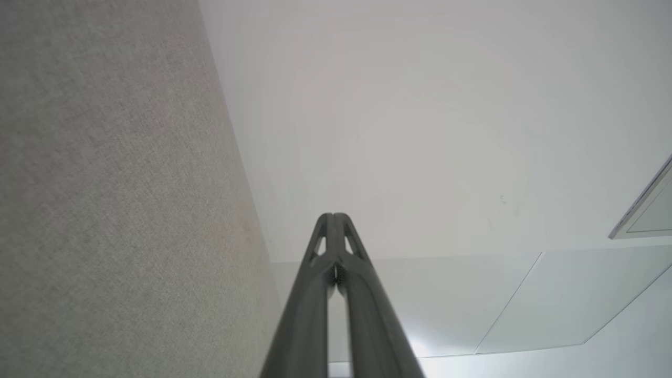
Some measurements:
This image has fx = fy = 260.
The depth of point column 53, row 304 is 12.4cm.
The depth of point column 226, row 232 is 32.1cm.
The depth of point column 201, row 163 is 27.3cm.
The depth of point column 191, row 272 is 24.2cm.
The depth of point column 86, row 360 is 14.0cm.
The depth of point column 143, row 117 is 19.1cm.
